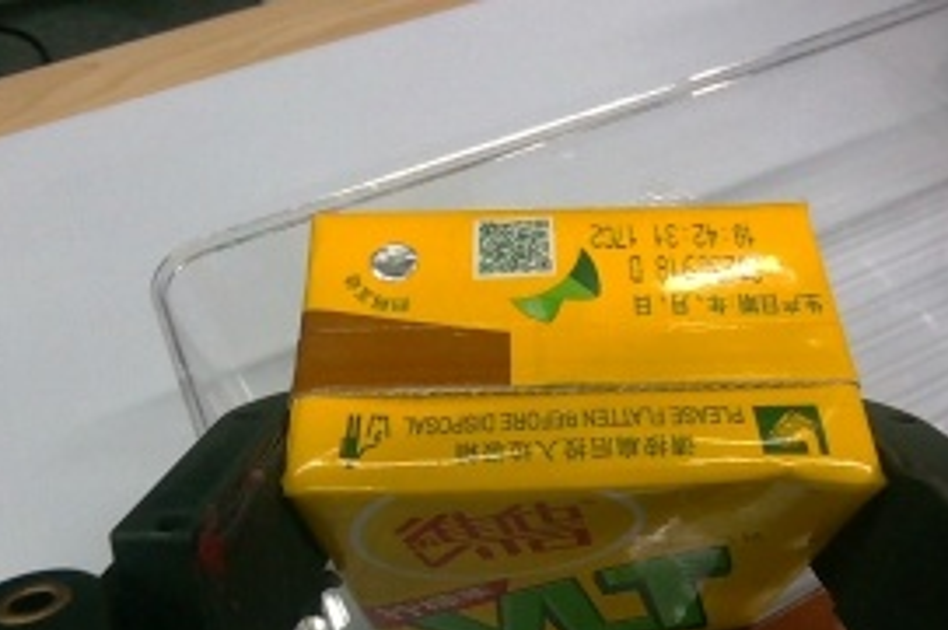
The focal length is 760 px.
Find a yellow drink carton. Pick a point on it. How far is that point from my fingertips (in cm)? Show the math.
Where the fingertips would meet: pixel (558, 471), depth ≈ 11.4 cm
Yellow drink carton: pixel (582, 463), depth ≈ 7.3 cm
Ahead = object depth - fingertip depth = 7.3 - 11.4 = -4.1 cm
Right of the fingertips ≈ -0.1 cm
Down from the fingertips ≈ -0.3 cm
Distance = √(ahead² + right² + down²) = √((-4.1)² + (-0.1)² + (-0.3)²) = 4.1 cm
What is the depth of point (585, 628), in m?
0.123
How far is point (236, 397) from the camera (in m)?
0.220
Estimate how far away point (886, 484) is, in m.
0.077
